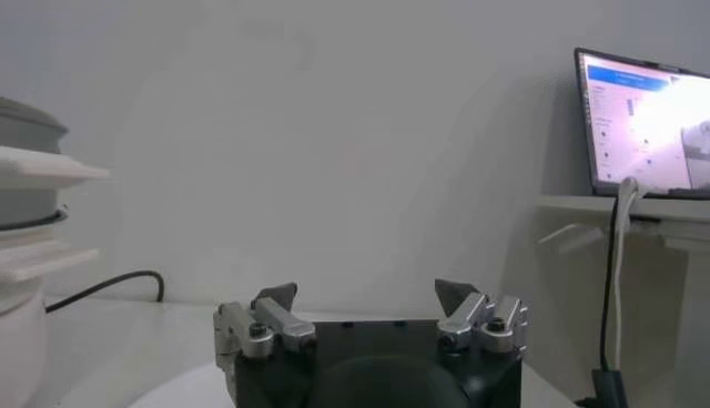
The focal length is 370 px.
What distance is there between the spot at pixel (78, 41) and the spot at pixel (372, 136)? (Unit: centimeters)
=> Close to 43.5 centimetres.
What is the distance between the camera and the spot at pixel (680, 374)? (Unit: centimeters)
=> Roughly 46.1 centimetres from the viewpoint.
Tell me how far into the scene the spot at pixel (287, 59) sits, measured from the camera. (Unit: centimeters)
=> Depth: 54.9 centimetres.
